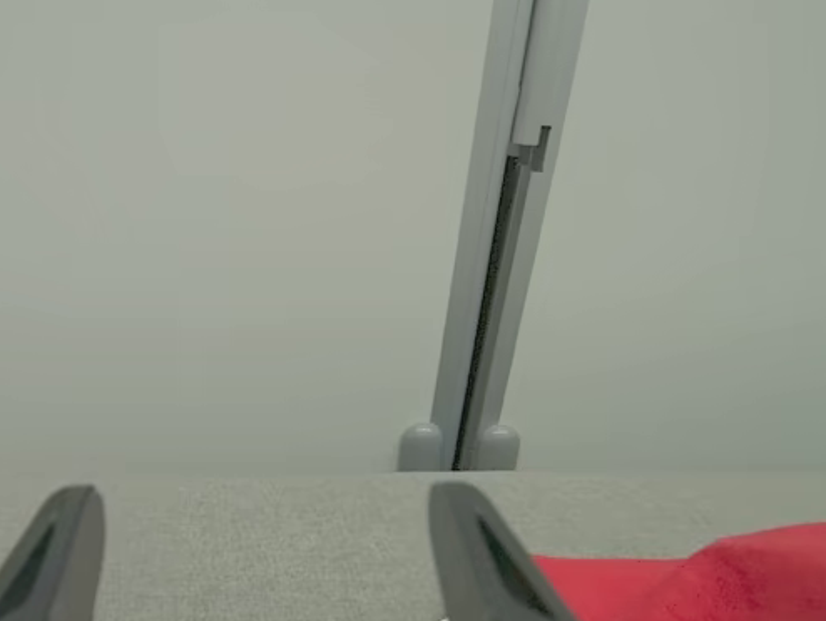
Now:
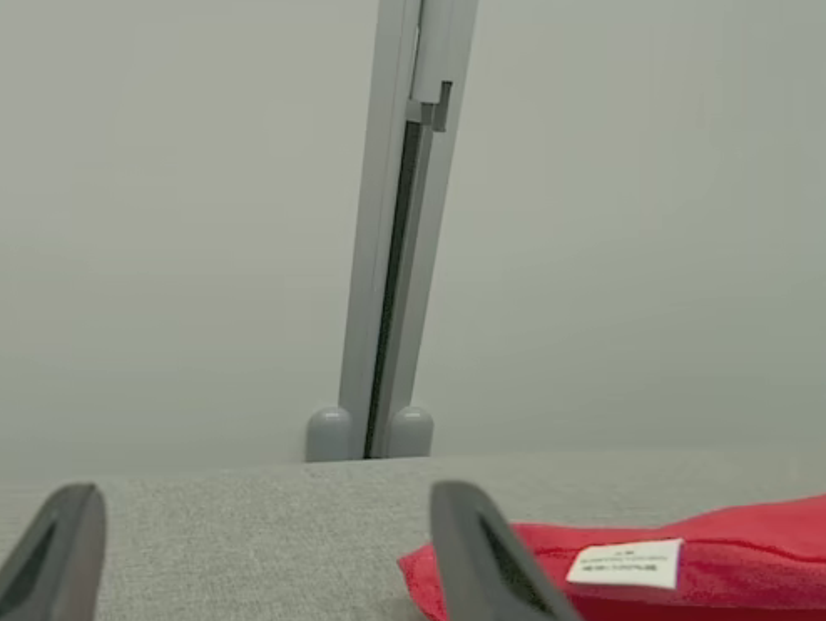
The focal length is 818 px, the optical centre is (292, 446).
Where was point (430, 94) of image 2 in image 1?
[529, 137]
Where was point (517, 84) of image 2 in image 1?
[613, 128]
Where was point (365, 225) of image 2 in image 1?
[463, 255]
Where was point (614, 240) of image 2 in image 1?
[702, 273]
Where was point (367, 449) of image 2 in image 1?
[455, 462]
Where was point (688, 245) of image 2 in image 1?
[774, 280]
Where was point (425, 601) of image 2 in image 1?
hidden
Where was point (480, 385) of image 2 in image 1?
[566, 407]
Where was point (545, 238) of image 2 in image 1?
[635, 271]
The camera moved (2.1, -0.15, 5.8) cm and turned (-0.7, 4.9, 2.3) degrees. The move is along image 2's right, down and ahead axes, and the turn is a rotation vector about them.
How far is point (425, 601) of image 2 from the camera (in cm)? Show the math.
Match in image 1: hidden, so can't triangulate
Depth by eye ≈ 25.8 cm
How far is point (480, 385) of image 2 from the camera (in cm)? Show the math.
Match in image 1: (566, 407)
Lens distortion: small
With the camera's turn undone = (566, 407) rotated by (0.7, -4.9, -2.3) degrees = (488, 389)
Disparity in x = 488 - 480 = 8 px, too small to triangulate
Depth by eye ≈ 73.4 cm
